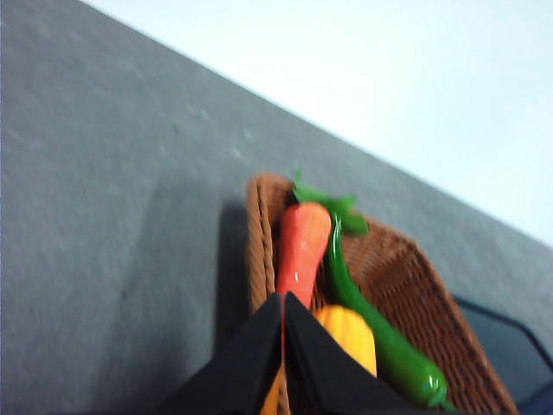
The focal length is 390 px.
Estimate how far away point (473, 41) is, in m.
0.709
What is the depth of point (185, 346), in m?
0.246
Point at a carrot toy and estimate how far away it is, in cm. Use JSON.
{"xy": [302, 246], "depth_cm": 29.4}
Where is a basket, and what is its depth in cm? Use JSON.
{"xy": [406, 286], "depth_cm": 37.4}
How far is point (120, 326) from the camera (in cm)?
23.3
